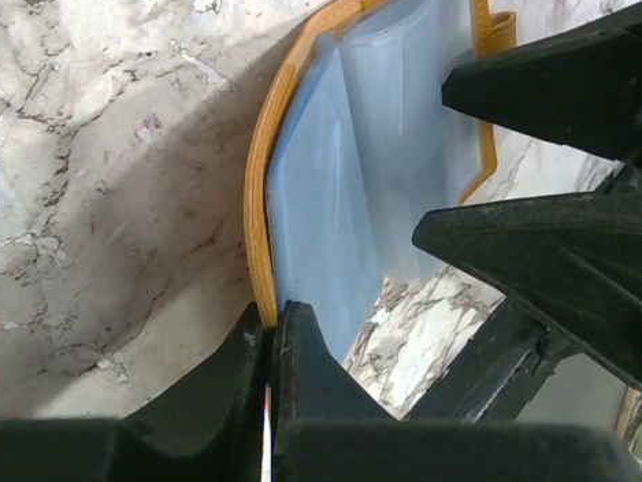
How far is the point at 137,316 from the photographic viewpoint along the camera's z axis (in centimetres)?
15.2

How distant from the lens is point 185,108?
0.143 m

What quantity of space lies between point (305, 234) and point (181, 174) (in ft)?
0.115

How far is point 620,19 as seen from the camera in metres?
0.183

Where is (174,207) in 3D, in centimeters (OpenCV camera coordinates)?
(-3.7, -0.9, 15.0)

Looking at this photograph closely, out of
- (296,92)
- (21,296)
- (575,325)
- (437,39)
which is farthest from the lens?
(437,39)

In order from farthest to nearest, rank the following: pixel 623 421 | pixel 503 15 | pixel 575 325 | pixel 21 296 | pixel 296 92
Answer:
pixel 623 421, pixel 503 15, pixel 575 325, pixel 296 92, pixel 21 296

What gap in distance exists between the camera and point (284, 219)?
0.132m

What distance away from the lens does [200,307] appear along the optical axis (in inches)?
6.58

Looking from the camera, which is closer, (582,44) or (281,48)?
(281,48)

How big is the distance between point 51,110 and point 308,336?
70 mm

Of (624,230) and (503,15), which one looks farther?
(503,15)

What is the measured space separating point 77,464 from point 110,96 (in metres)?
0.110

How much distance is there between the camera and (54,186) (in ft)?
0.409

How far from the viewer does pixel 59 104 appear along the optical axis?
0.394ft

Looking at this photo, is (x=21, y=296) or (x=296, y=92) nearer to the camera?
(x=21, y=296)

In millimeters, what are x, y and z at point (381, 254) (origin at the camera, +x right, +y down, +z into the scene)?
(20, 4, 202)

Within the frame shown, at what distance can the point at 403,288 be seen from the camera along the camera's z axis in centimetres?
24.9

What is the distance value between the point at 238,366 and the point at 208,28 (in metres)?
0.084

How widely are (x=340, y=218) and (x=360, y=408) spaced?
8.9 centimetres

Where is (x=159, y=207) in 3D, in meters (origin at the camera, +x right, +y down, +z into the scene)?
(-0.040, -0.008, 0.146)

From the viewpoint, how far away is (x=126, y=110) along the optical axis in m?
0.132

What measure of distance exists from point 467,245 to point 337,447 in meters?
0.135
